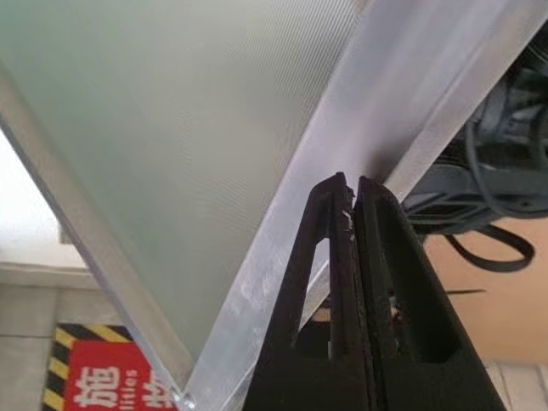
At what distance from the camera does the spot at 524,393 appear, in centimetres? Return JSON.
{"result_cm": 159.1}
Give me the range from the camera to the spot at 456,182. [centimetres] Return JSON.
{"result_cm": 32.2}
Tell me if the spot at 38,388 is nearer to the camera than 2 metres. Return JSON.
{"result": true}
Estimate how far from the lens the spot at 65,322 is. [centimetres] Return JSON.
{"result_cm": 132.1}
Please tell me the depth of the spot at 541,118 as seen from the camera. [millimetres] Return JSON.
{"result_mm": 288}
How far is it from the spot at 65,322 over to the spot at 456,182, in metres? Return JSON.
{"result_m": 1.198}
